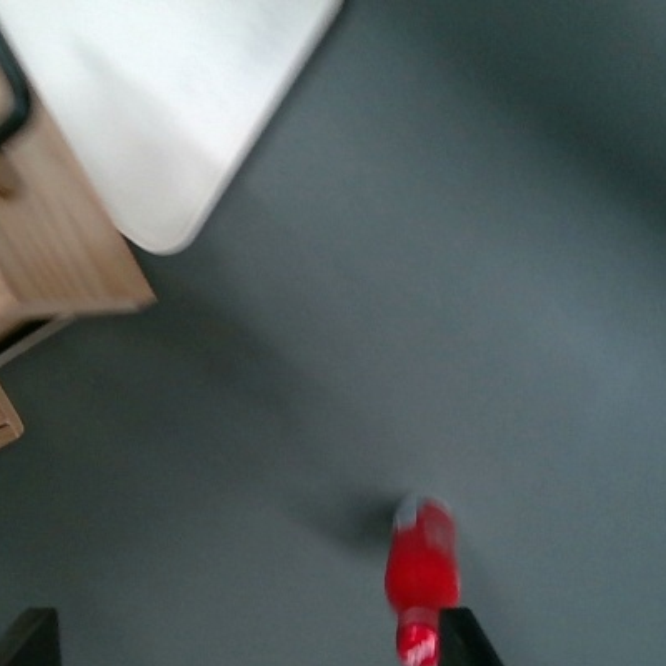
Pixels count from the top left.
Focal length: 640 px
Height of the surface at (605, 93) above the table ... 0.0 inches
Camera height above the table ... 21.0 inches
